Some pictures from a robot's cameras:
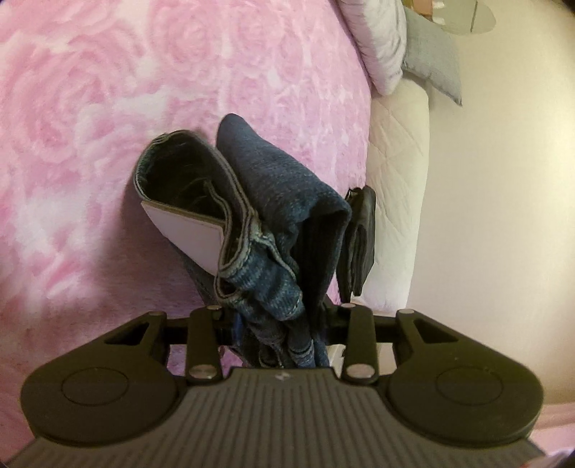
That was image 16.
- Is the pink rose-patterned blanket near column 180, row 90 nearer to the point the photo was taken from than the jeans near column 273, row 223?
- nope
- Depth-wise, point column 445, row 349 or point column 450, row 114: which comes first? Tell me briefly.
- It's point column 445, row 349.
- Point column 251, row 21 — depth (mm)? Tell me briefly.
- I'd estimate 286 millimeters.
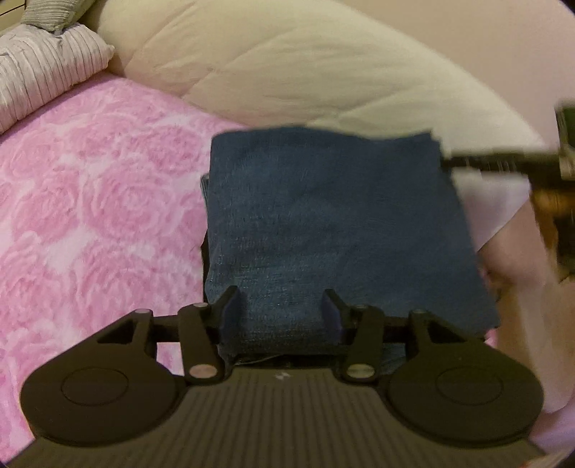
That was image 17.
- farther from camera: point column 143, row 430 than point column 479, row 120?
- nope
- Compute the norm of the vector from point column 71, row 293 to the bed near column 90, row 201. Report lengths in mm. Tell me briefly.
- 116 millimeters
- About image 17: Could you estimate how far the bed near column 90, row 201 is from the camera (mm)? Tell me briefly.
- 259 millimeters or so.
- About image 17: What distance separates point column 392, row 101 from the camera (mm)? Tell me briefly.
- Somewhere near 338 millimeters.
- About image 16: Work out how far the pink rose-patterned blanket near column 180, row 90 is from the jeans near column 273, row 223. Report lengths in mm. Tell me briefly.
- They're about 206 millimeters apart.
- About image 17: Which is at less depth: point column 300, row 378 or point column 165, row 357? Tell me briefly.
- Point column 300, row 378, I think.
